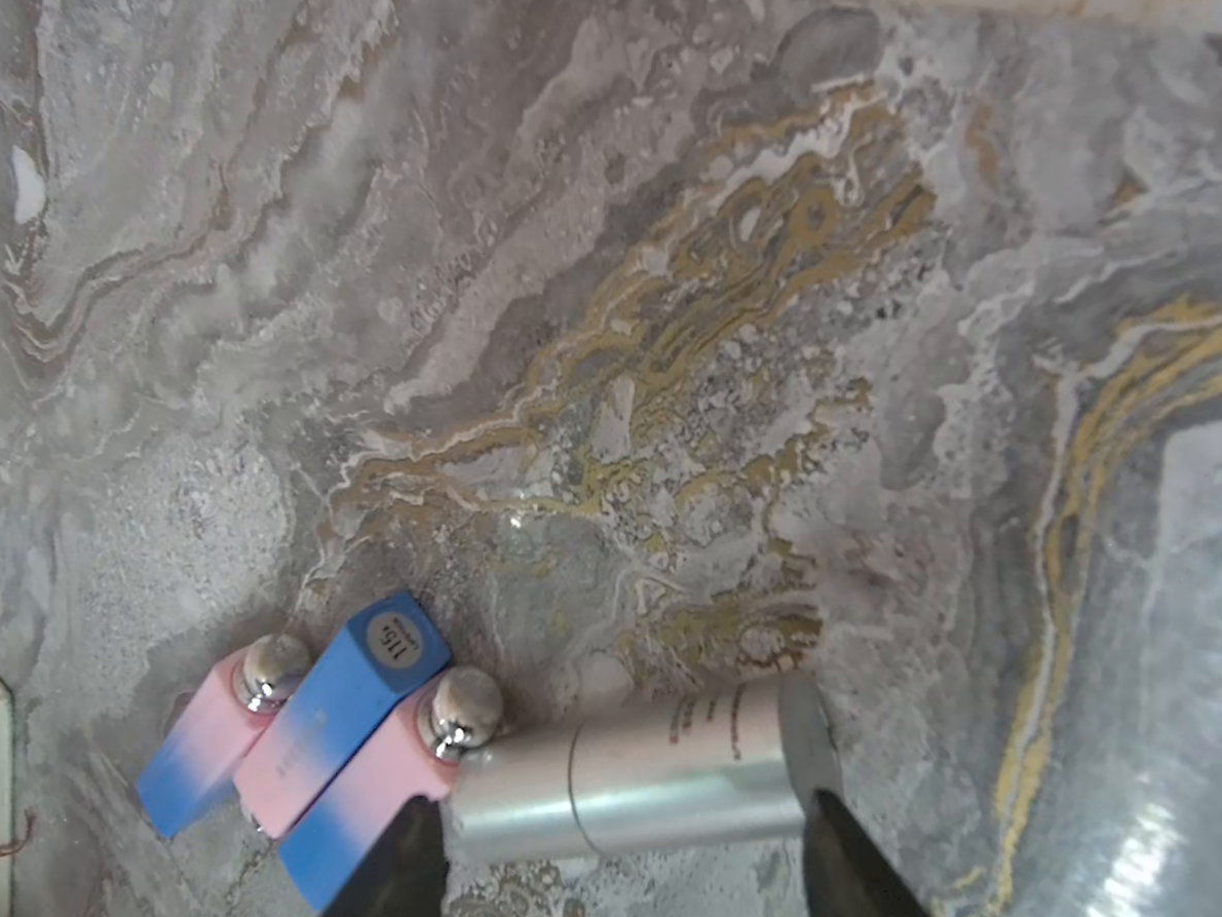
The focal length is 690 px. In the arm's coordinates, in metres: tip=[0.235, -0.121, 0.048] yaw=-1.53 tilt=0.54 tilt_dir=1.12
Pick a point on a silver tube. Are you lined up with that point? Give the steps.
Silver tube: pixel (703, 768)
Where the gripper would land: (697, 738)
Error right in the image: about 0.002 m
Error up in the image: about -0.004 m
Image right, in the arm's axes = (cos(yaw), sin(yaw)) = (cos(-1.53), sin(-1.53)) = (0.041, -0.999)
Image up, in the arm's axes = (-sin(yaw), cos(yaw)) = (0.999, 0.041)
Move = error right * image right + error up * image up = 0.002 * (0.041, -0.999) + (-0.004) * (0.999, 0.041) = (-0.004, -0.002) m
Goal = tip + move = (0.235, -0.121) + (-0.004, -0.002) = (0.231, -0.123) m
Length of the move = sqrt((-0.004)^2 + (-0.002)^2) = 0.004 m
Lined up (within 0.02 m)? 0.004 < 0.02, so yes
